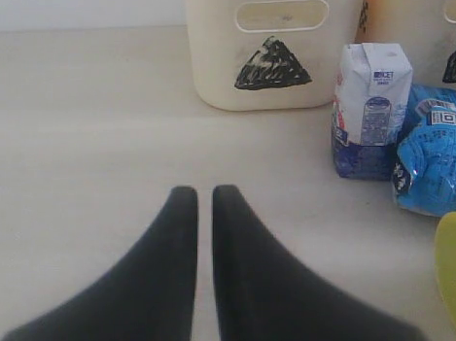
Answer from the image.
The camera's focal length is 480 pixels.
Compared with the fingertips, the white carton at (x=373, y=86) sits off to the side by 114 millimeters right.
